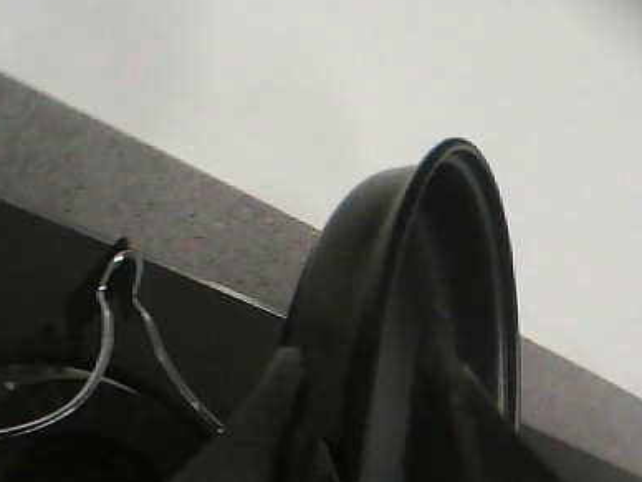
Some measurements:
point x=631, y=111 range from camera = 52 cm
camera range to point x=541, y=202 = 58 cm
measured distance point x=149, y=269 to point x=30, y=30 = 15 cm
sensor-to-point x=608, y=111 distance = 52 cm
